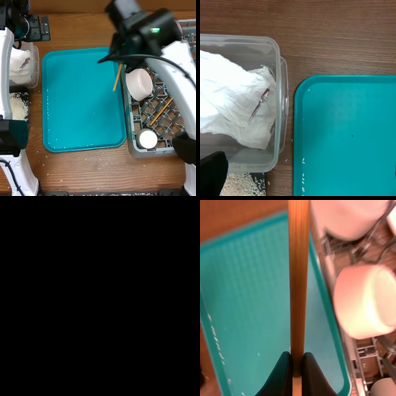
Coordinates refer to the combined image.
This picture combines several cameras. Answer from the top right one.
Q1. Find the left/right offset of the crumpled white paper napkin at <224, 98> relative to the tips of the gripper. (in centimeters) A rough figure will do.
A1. Just about 15 cm left.

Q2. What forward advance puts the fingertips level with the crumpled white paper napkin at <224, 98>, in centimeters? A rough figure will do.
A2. That'd be 19 cm.

